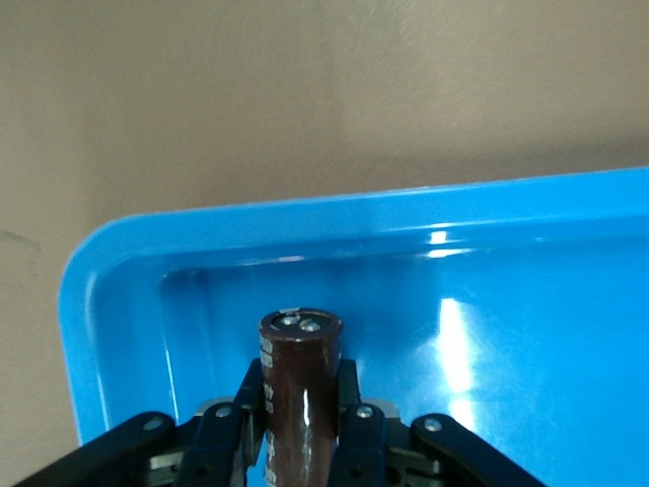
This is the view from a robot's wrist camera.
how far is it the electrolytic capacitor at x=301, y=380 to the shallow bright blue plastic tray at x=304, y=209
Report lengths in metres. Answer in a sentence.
Taking depth into account, the electrolytic capacitor at x=301, y=380 and the shallow bright blue plastic tray at x=304, y=209 are 0.056 m apart.
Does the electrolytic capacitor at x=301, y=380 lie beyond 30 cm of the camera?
No.
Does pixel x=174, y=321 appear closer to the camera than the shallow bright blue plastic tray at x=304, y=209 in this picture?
No.
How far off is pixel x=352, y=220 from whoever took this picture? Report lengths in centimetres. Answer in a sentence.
The camera sees pixel x=352, y=220 at a depth of 12.8 cm.
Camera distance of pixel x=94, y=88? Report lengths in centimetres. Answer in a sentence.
The estimated depth of pixel x=94, y=88 from the camera is 16.3 cm.
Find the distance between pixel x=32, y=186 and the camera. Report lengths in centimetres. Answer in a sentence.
In this image, the depth of pixel x=32, y=186 is roughly 17.2 cm.
